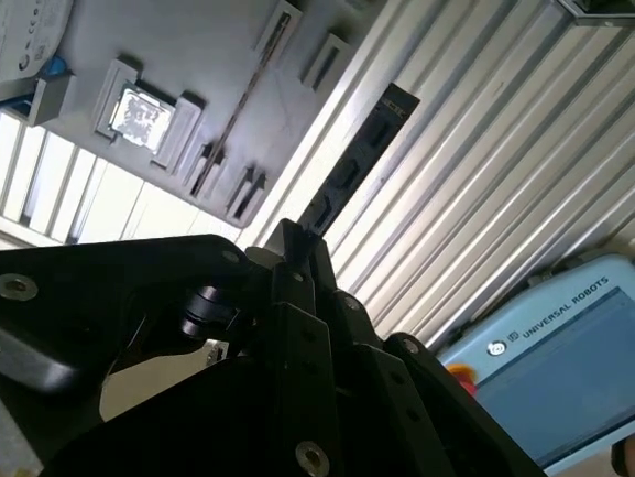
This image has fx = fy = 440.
1. Camera-to-square silver processor chip range? No need to be exact.
Its depth is about 30 centimeters.
2. How far should the jaws open to grab the square silver processor chip? No need to be exact.
Maybe 4 centimeters.
